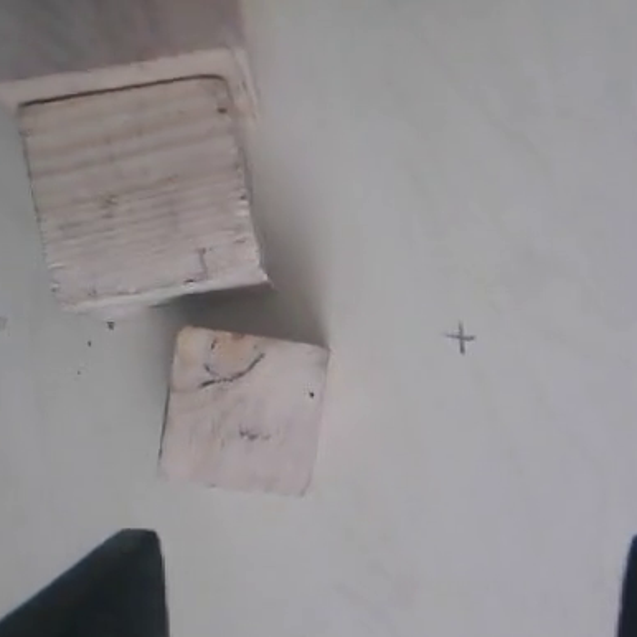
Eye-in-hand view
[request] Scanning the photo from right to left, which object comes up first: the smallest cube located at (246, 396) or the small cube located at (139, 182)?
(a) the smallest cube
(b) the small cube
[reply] a
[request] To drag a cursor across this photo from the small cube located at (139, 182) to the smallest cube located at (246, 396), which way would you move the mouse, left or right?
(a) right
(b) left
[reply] a
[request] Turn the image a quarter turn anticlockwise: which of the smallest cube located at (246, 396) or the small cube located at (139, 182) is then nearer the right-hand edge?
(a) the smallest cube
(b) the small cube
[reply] a
